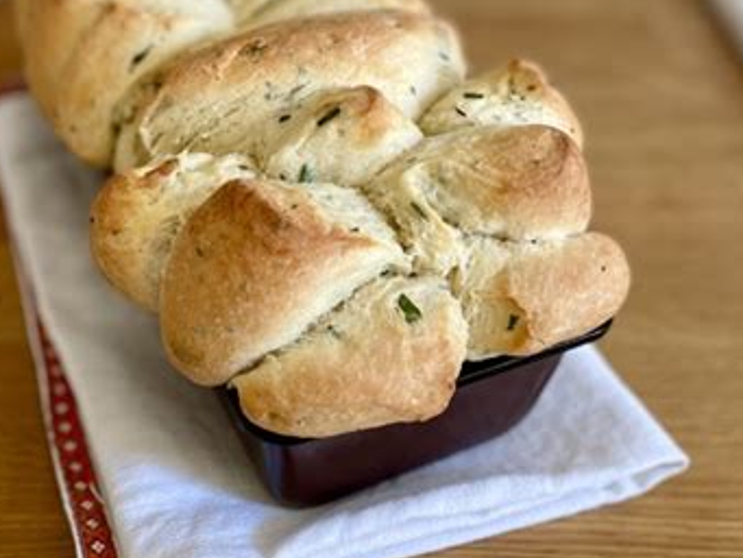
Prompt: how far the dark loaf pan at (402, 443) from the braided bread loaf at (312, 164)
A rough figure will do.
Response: 9 centimetres

